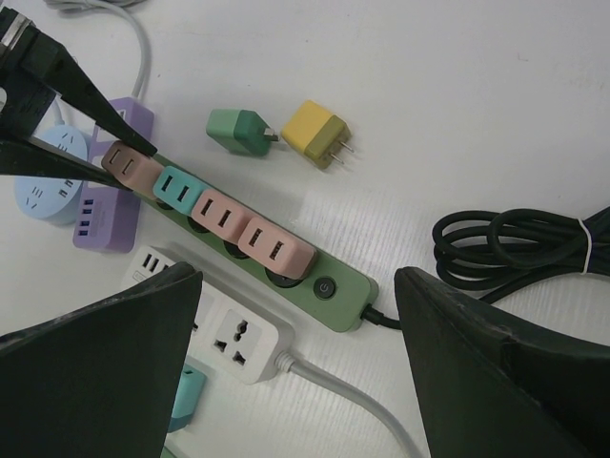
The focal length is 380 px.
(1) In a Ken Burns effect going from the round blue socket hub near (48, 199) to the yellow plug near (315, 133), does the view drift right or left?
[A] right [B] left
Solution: A
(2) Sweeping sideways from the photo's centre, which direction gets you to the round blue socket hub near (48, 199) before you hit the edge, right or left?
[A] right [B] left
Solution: B
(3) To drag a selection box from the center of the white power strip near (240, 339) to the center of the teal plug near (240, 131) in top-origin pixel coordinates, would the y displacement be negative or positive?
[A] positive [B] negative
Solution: B
